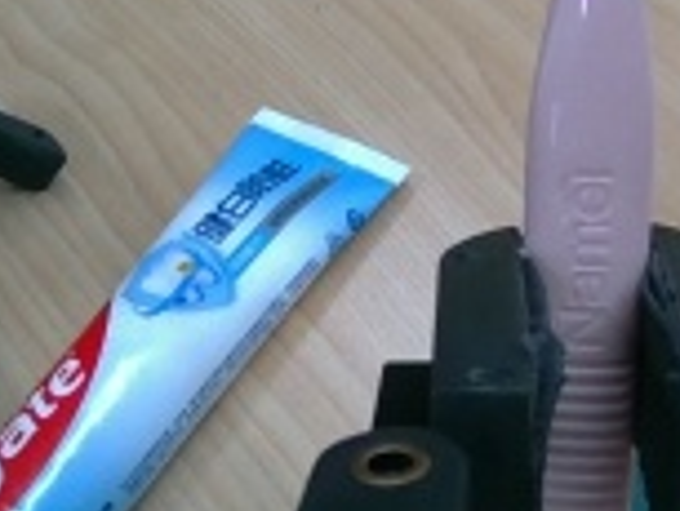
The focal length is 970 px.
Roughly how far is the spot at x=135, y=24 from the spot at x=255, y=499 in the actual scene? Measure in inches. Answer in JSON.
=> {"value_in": 7.9}
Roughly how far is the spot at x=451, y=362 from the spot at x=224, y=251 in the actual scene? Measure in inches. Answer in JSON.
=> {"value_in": 8.5}
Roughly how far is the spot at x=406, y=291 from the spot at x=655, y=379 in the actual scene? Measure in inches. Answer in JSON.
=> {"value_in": 8.2}
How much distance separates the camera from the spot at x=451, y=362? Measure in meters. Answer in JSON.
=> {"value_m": 0.079}
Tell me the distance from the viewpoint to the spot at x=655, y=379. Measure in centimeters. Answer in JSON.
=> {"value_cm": 8.7}
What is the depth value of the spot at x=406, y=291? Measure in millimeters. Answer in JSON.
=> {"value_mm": 296}
